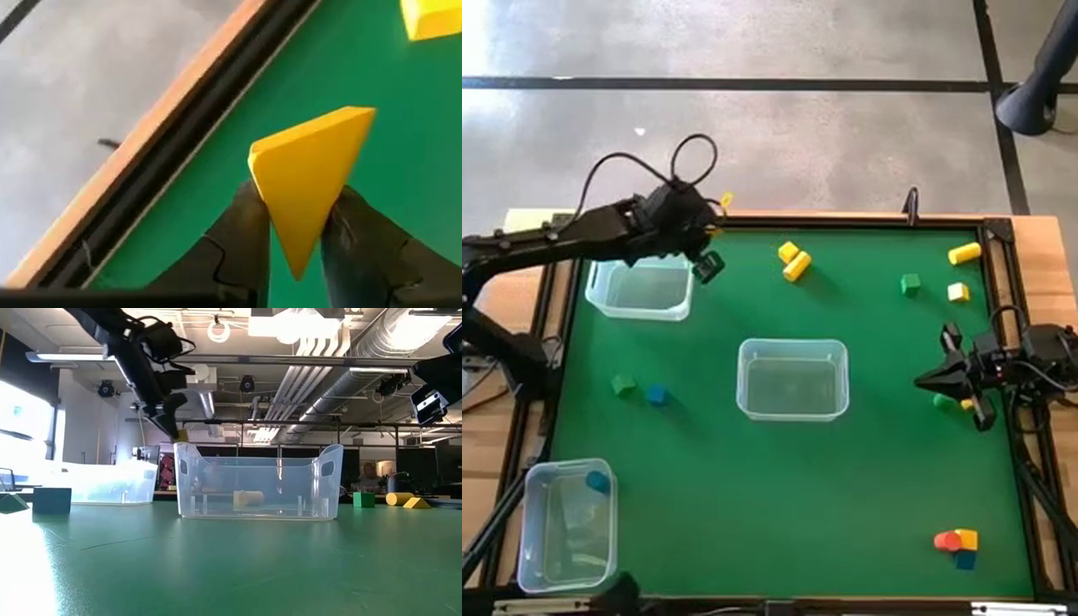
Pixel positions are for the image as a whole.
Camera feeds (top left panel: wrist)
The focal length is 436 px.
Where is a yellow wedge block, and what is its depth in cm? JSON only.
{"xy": [309, 169], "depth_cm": 8.7}
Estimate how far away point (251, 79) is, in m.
0.281
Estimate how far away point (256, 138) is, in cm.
26.9
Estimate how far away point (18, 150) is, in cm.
130.2
